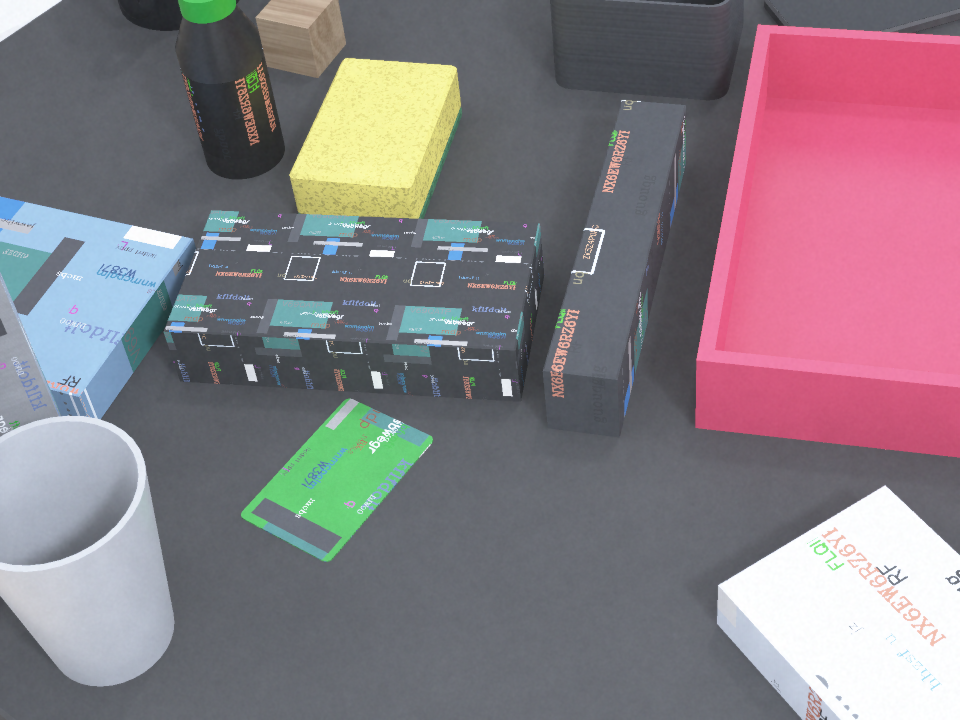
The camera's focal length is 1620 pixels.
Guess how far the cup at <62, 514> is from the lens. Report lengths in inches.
27.8

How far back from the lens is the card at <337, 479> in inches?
30.4

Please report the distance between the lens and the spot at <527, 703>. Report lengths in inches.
26.8

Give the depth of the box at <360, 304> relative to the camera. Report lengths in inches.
31.4

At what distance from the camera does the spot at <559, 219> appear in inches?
34.8

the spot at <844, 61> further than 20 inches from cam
yes

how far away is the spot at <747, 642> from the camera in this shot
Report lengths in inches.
26.7

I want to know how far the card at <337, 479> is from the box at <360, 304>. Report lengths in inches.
3.5

